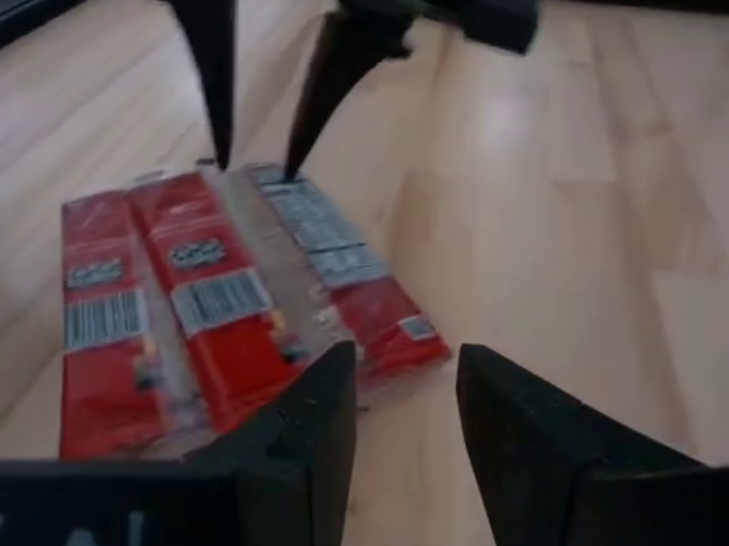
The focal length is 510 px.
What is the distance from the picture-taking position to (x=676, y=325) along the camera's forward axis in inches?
9.35

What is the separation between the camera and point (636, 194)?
1.013 feet

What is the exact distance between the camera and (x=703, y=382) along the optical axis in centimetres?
21.6

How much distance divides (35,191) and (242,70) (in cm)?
19.1

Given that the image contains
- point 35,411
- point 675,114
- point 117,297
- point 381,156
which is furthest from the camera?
point 675,114

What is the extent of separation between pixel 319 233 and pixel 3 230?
0.17 metres

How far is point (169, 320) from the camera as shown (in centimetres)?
21.6

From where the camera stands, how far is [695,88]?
41.0 cm

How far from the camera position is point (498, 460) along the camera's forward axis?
3.19 inches

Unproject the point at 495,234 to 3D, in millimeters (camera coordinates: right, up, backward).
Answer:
(72, 21, -280)

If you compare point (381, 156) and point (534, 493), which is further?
point (381, 156)

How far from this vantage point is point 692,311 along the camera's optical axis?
24.4 cm

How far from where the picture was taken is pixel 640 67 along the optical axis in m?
0.43

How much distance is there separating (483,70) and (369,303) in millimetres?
286

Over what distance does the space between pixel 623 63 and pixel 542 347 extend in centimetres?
33.8

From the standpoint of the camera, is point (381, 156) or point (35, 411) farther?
point (381, 156)

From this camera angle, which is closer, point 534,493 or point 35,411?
point 534,493

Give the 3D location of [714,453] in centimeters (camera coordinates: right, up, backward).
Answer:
(13.6, -7.0, -19.4)

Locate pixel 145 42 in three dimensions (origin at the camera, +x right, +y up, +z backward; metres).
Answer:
(-0.196, 0.206, -0.454)

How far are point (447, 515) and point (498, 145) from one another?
0.811ft

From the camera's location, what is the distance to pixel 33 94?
15.03 inches

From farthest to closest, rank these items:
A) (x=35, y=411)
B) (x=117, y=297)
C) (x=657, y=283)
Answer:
(x=657, y=283)
(x=117, y=297)
(x=35, y=411)

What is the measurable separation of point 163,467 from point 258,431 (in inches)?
1.22
